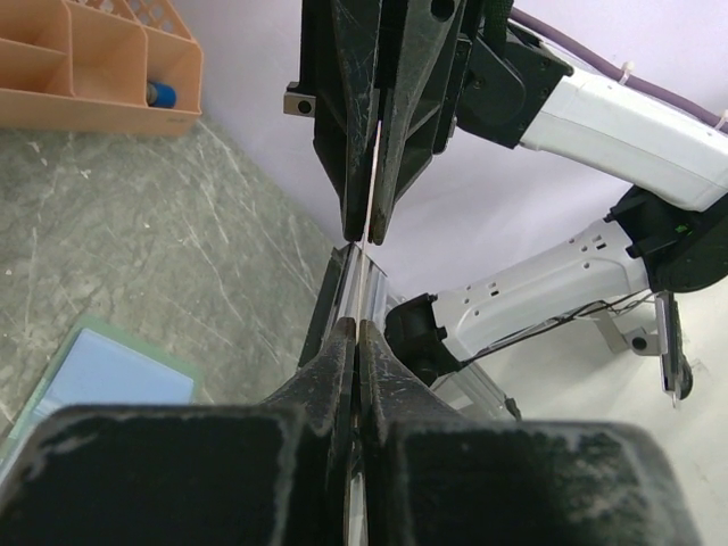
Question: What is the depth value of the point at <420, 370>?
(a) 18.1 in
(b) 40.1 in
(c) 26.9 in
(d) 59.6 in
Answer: a

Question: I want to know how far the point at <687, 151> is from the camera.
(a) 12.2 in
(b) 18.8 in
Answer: a

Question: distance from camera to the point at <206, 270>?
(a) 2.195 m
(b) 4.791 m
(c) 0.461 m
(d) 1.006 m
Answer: c

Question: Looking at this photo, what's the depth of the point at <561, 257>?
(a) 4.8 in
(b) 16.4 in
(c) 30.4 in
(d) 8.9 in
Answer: b

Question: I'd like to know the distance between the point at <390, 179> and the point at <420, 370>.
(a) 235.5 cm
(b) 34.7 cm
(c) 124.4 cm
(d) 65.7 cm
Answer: b

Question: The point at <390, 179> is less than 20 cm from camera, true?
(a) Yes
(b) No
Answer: a

